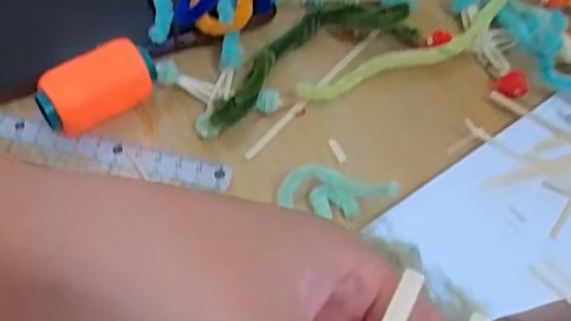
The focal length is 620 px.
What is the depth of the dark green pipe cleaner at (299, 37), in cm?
30.2
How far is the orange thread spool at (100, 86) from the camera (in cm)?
28.9
